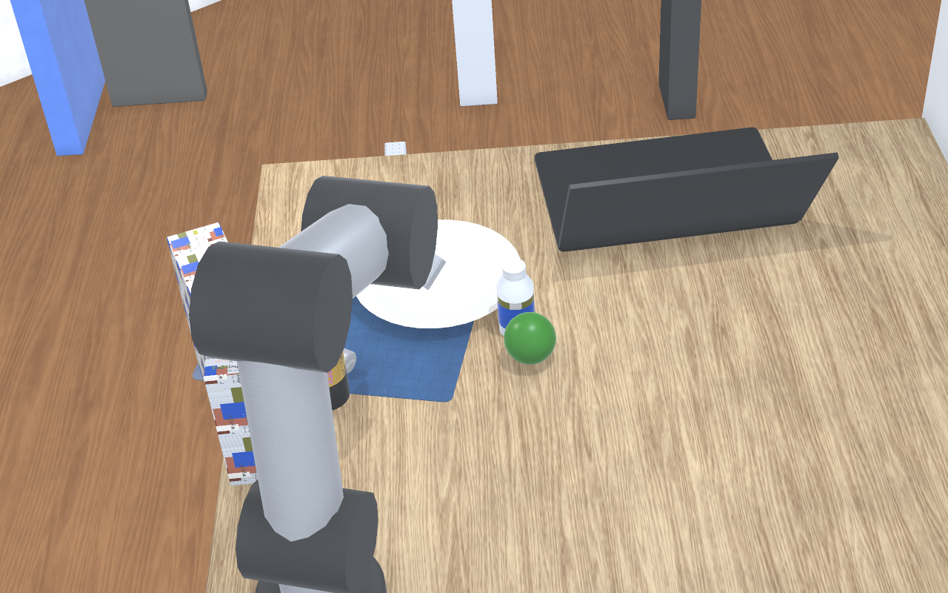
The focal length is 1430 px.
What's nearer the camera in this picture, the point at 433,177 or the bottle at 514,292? the bottle at 514,292
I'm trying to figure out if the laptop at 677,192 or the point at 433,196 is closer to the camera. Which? the point at 433,196
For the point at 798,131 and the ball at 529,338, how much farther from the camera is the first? 0.40 m
